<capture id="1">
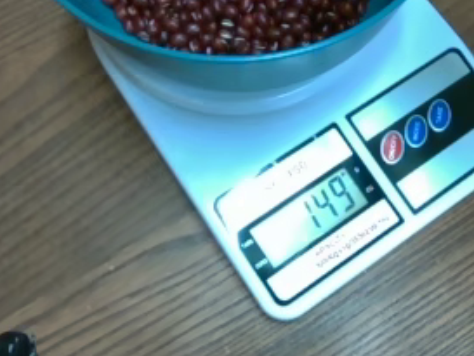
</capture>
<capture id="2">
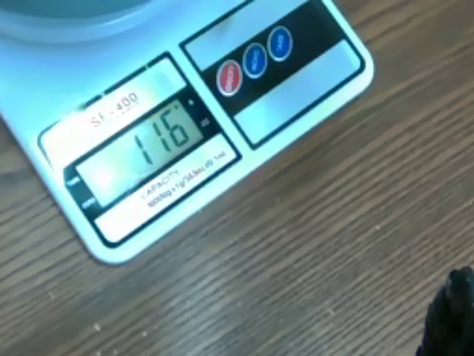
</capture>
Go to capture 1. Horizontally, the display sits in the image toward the right.
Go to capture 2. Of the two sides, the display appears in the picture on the left.
